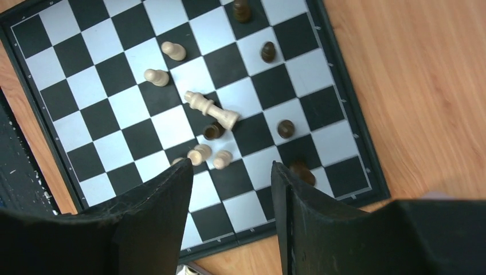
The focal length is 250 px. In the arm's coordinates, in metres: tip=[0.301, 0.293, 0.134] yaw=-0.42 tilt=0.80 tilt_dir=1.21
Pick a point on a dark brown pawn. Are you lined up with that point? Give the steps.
Dark brown pawn: at (269, 51)
Going straight down, the gripper lands at: (242, 147)
Error right in the image ≈ 0.026 m
Error up in the image ≈ 0.085 m
Image right, in the arm's axes = (cos(yaw), sin(yaw)) = (cos(-0.42), sin(-0.42)) = (0.913, -0.408)
Image up, in the arm's axes = (-sin(yaw), cos(yaw)) = (0.408, 0.913)
Move = error right · image right + error up · image up = 0.026 · (0.913, -0.408) + 0.085 · (0.408, 0.913) = (0.058, 0.067) m
Target = tip + move = (0.301, 0.293) + (0.058, 0.067) = (0.359, 0.360) m
Length of the move = √(0.058² + 0.067²) = 0.089 m
Lined up (within 0.02 m)? 0.089 ≥ 0.02, so no
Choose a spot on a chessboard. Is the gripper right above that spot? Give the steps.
Chessboard: at (122, 124)
Going straight down, the gripper lands at: (242, 147)
Error right in the image ≈ -0.124 m
Error up in the image ≈ 0.022 m
Image right, in the arm's axes = (cos(yaw), sin(yaw)) = (cos(-0.42), sin(-0.42)) = (0.913, -0.408)
Image up, in the arm's axes = (-sin(yaw), cos(yaw)) = (0.408, 0.913)
Move = error right · image right + error up · image up = -0.124 · (0.913, -0.408) + 0.022 · (0.408, 0.913) = (-0.104, 0.071) m
Target = tip + move = (0.301, 0.293) + (-0.104, 0.071) = (0.197, 0.364) m
Length of the move = √((-0.104)² + 0.071²) = 0.126 m
Lined up (within 0.02 m)? 0.126 ≥ 0.02, so no
